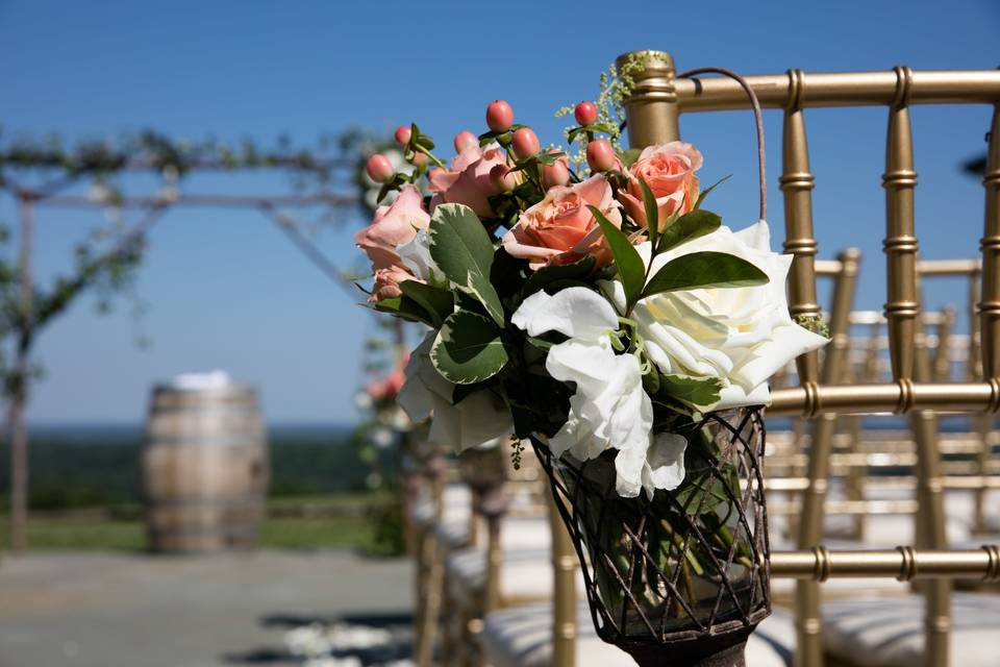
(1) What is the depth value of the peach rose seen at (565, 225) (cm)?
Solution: about 84.2 centimeters
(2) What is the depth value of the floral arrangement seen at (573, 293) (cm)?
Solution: about 81.9 centimeters
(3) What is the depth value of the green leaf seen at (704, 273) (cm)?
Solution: about 82.8 centimeters
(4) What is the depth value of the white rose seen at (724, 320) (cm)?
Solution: about 84.4 centimeters
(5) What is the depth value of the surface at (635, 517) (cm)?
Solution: about 88.5 centimeters
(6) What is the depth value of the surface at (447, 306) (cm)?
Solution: about 87.3 centimeters
